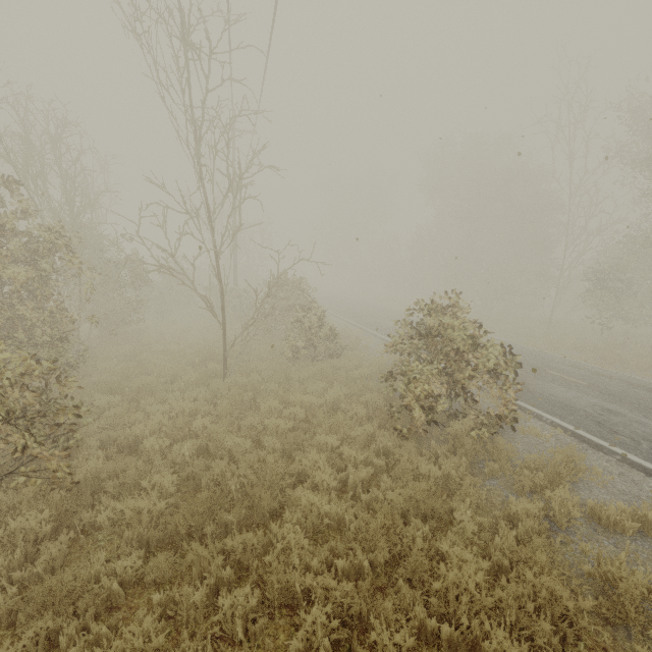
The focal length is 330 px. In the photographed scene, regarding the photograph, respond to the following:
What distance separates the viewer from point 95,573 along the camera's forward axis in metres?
3.90

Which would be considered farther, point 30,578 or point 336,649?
point 30,578

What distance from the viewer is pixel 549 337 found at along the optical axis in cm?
1998

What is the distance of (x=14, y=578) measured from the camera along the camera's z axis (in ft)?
12.6

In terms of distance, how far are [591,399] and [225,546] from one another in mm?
10905

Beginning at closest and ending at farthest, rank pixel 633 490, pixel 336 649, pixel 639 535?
1. pixel 336 649
2. pixel 639 535
3. pixel 633 490

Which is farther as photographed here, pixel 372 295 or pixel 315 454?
pixel 372 295

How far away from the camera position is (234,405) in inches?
330

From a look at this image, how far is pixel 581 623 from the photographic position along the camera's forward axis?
355 centimetres

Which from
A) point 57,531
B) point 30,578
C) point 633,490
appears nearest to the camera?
point 30,578

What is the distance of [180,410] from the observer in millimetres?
7801

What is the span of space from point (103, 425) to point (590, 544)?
925 cm

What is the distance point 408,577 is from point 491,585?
112cm

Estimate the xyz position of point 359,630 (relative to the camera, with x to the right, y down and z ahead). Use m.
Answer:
(0.37, 3.42, 3.67)

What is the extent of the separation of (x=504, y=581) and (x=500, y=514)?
1.84 m

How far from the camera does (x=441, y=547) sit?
4578 mm

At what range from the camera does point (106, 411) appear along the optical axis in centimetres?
753

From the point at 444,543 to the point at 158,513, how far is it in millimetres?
3898

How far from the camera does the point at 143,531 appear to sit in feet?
14.5

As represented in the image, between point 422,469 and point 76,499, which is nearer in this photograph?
point 76,499

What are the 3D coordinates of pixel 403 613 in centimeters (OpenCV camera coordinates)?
(88, 326, 369)
